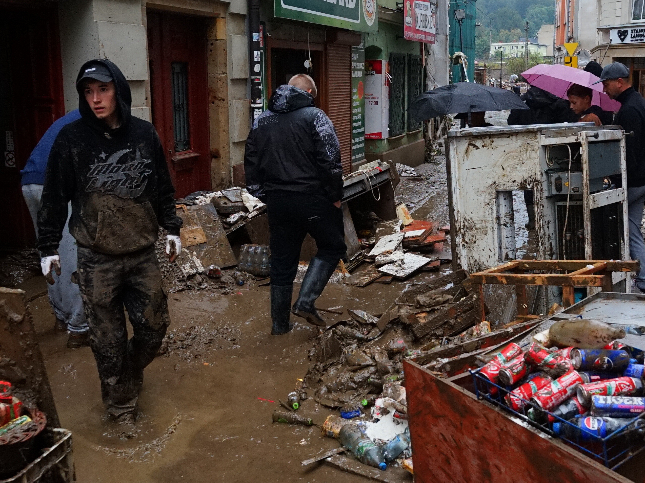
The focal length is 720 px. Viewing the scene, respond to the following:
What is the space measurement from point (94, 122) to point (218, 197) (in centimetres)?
416

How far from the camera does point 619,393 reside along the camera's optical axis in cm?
269

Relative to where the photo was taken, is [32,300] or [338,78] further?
[338,78]

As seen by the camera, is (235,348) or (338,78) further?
(338,78)

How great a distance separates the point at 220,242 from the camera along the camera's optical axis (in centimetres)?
742

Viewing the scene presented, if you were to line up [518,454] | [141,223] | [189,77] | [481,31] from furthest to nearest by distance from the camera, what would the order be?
1. [481,31]
2. [189,77]
3. [141,223]
4. [518,454]

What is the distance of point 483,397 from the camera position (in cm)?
286

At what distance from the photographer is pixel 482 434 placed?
2.64 meters

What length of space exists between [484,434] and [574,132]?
10.1ft

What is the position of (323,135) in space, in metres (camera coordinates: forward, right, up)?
(5.33, 0.01, 0.80)

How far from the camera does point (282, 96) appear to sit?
5.48 meters

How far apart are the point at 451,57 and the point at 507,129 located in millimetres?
18759

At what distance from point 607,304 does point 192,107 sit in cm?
651

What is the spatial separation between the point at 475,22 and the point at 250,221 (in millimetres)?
26439

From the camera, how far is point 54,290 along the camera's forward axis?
5434 millimetres

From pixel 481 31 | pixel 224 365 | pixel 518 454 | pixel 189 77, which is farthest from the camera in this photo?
pixel 481 31

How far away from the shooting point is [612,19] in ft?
96.2

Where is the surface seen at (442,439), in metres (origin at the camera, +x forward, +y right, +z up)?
(2.89, 0.49, -0.80)

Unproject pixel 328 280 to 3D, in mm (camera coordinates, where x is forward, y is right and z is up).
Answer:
(6353, 58, -344)

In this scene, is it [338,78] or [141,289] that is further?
[338,78]

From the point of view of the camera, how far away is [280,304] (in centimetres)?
567

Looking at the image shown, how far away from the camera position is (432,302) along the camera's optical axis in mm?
5466

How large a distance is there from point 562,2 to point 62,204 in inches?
2231
